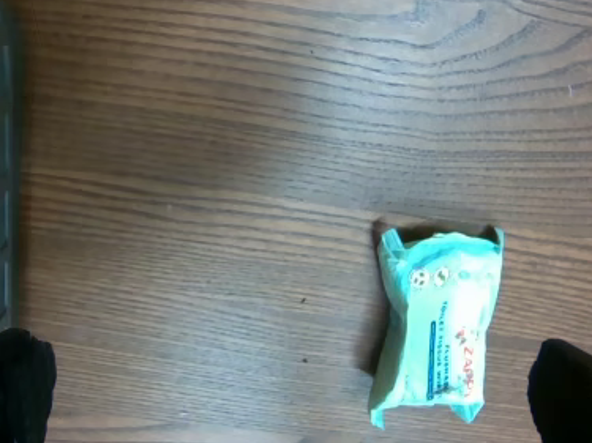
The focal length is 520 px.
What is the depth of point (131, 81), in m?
0.276
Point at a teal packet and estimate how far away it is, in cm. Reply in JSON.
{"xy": [439, 270], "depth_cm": 28.5}
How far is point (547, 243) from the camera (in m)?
0.312
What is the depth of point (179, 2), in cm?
26.7
